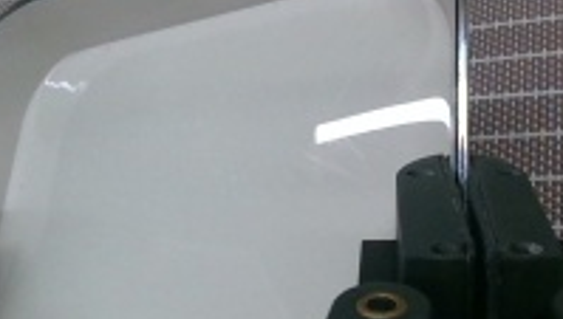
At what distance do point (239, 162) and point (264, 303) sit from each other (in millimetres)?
42

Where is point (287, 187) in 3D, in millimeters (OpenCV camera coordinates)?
(2, 7, 155)

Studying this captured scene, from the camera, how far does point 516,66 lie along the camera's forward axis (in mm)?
158

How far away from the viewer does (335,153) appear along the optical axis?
15.2cm

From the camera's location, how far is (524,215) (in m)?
0.080

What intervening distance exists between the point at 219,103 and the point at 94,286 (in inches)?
2.32

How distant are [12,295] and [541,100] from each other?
0.499 ft

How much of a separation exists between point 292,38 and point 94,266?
82 millimetres

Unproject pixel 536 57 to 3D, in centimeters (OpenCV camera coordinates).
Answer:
(6.8, -2.8, 15.6)

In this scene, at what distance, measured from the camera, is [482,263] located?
76 millimetres

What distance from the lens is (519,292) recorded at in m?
0.070

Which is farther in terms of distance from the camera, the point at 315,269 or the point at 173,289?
the point at 173,289

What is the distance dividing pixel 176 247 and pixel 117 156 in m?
0.036

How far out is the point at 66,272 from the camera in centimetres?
18.0

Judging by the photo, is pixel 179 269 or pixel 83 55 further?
pixel 83 55

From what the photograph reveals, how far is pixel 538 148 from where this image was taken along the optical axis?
0.142 metres

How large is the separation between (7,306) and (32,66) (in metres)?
0.069

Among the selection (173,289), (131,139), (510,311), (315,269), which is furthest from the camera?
(131,139)

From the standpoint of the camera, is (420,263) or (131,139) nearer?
(420,263)

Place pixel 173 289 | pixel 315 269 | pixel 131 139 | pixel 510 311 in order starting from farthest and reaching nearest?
pixel 131 139 → pixel 173 289 → pixel 315 269 → pixel 510 311

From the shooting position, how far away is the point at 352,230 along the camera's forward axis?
137 millimetres

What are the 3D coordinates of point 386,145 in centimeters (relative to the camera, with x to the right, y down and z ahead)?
(2.5, -0.3, 14.3)

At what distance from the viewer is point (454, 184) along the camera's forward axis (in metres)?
0.092
